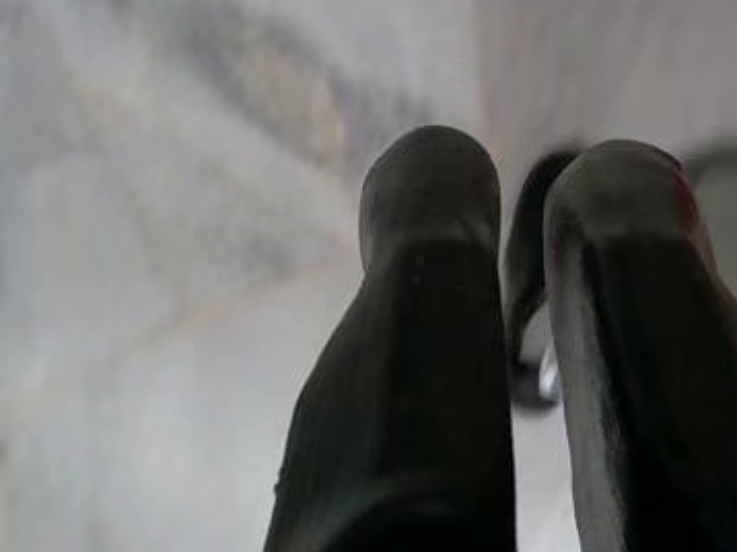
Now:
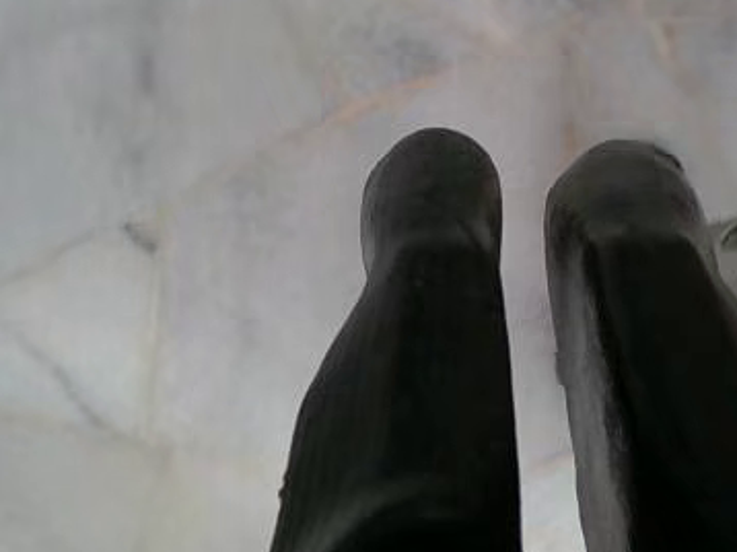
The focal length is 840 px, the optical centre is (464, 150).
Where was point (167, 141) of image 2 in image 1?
[14, 345]
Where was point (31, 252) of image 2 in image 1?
out of view
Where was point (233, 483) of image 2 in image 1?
out of view
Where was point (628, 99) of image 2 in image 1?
hidden
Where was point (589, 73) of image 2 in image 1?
hidden
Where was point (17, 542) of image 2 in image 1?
out of view
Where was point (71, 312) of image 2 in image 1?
out of view
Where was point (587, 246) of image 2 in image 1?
on the gripper
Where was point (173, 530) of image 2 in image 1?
out of view
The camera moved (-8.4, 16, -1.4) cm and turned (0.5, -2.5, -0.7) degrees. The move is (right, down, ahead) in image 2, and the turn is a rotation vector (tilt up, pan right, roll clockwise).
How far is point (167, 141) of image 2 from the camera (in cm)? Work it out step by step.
Same point in image 1: (14, 345)
Lens distortion: small
Corrected for the turn = (14, 345) rotated by (-0.5, 2.5, 0.7) degrees = (57, 343)
Shift in y = 343 - 141 = 202 px
Pixels from centre = 343 - 150 = 193 px
Depth = (focal length * move down - pixels from centre * move ahead) / shift = (840 * 16 - 193 * (-1.4)) / 202 = (13440 - (-270.2)) / 202 = 13710.2 / 202 = 67.9 cm
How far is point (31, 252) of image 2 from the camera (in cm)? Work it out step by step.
Same point in image 1: out of view, so can't triangulate
Estimated depth ~ 67.5 cm
